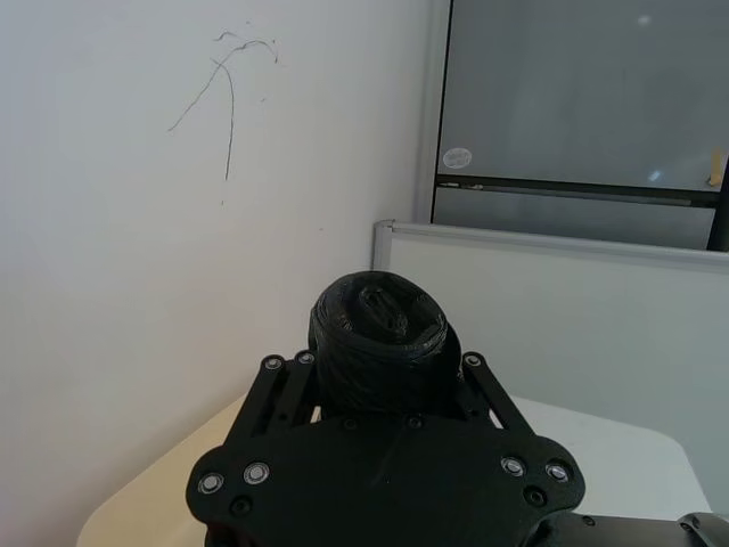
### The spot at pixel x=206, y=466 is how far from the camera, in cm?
Looks like 10 cm.

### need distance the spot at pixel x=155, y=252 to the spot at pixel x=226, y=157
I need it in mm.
The distance is about 124 mm.

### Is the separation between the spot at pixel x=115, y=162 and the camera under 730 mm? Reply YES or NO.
YES

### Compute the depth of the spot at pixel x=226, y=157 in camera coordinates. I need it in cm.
45 cm.

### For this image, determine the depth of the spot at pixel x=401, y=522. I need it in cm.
9 cm, roughly.

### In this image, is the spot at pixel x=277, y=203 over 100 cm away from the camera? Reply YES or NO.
NO

